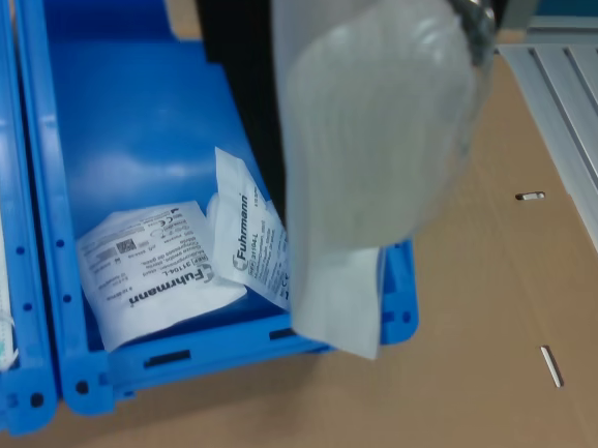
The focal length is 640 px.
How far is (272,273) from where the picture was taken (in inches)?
13.06

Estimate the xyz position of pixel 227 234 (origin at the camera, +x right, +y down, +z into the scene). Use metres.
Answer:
(-0.035, 0.005, 0.308)

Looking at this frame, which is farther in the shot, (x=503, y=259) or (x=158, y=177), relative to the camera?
(x=503, y=259)

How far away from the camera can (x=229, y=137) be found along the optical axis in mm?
387

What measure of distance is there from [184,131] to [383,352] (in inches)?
7.02

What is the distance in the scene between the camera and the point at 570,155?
1.680 ft

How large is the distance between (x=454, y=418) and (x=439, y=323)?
5.9 centimetres

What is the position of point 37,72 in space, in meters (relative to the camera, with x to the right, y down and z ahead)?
(-0.099, -0.058, 0.248)

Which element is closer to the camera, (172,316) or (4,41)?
(4,41)

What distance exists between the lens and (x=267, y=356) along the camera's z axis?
0.309 metres

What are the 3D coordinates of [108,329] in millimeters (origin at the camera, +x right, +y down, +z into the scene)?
(-86, 48, 291)

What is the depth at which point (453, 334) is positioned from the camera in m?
0.408

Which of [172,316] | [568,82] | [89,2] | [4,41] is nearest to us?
[4,41]

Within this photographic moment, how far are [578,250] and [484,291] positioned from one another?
0.308ft

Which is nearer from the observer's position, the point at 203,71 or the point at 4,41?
the point at 4,41

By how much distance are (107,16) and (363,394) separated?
26.2cm

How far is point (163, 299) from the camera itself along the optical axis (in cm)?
29.9

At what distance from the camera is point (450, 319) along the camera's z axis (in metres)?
0.412

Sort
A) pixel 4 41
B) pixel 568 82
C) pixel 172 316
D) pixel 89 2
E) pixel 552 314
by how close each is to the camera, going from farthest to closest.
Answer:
pixel 568 82 → pixel 552 314 → pixel 89 2 → pixel 172 316 → pixel 4 41

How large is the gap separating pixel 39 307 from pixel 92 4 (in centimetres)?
20.1

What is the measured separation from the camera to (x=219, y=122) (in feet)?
1.277

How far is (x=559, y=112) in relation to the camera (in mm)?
532

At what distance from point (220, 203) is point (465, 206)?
8.46 inches
